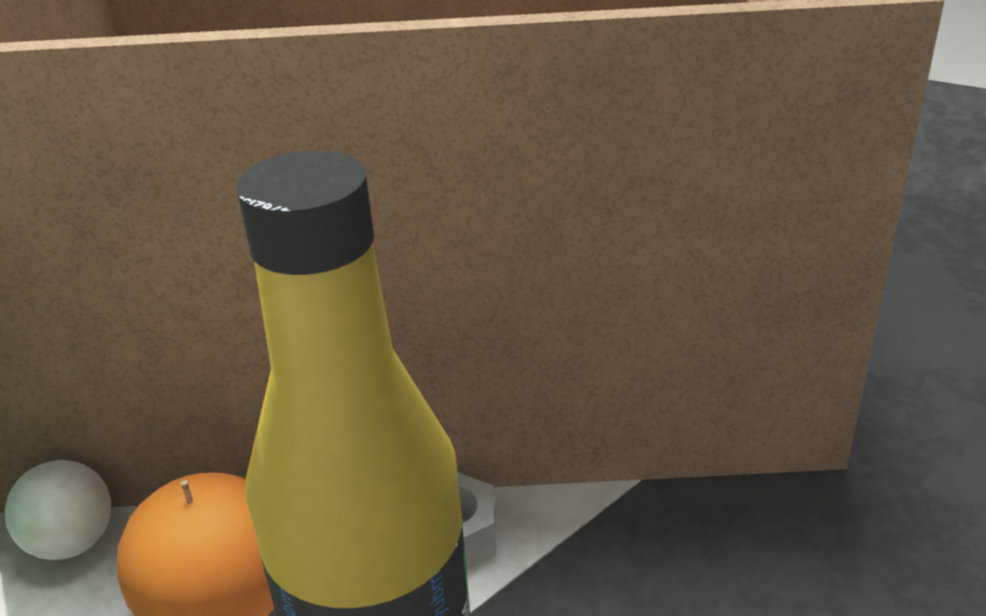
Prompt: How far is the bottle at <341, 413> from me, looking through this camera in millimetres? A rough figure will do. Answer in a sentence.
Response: It's roughly 256 mm from the lens.

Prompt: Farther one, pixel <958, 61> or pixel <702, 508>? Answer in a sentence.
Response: Pixel <958, 61> is more distant.

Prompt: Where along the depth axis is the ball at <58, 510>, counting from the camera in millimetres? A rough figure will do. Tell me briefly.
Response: Depth: 426 mm.

